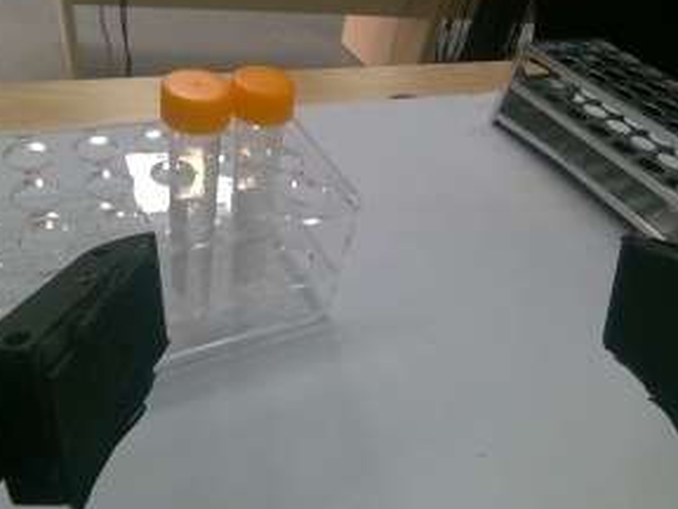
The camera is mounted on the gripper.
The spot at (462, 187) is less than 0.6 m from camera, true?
yes

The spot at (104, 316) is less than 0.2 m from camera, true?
yes

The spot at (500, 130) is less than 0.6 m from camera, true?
yes

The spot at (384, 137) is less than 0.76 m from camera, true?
yes

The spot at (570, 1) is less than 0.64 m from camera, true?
no

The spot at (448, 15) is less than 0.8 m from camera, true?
no

